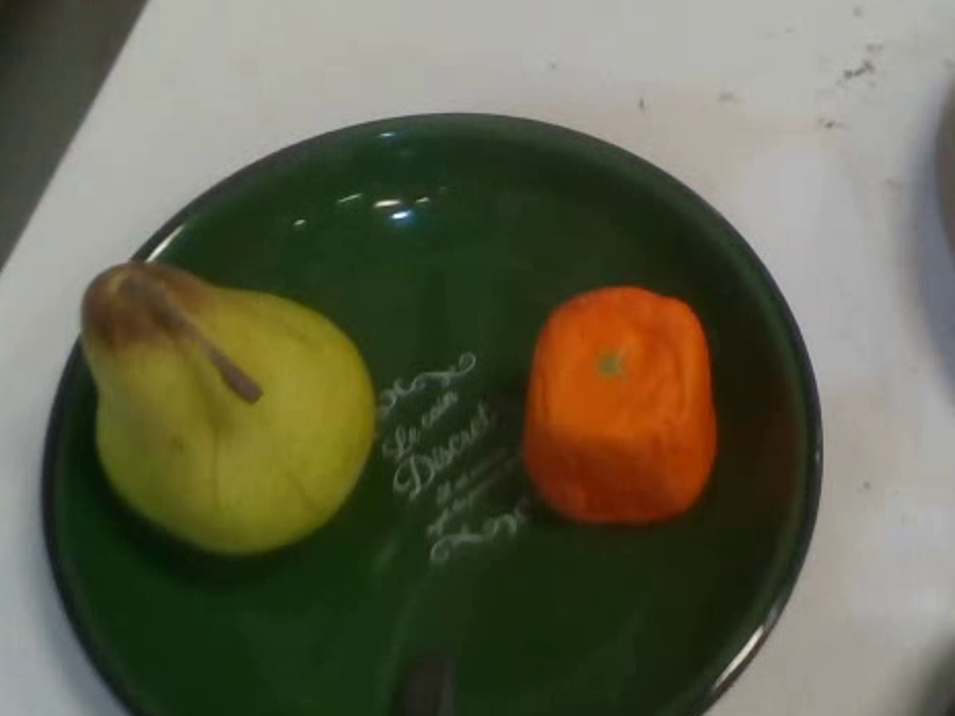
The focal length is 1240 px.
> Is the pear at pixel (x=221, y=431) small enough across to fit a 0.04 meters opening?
No.
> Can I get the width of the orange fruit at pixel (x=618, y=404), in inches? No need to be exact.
2 inches.
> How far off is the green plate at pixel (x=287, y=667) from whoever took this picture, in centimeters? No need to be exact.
36 centimeters.
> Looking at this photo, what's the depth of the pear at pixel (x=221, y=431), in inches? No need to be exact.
13 inches.
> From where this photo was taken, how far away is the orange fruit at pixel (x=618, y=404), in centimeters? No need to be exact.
34 centimeters.
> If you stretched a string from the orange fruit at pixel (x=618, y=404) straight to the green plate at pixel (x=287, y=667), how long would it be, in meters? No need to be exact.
0.12 meters.
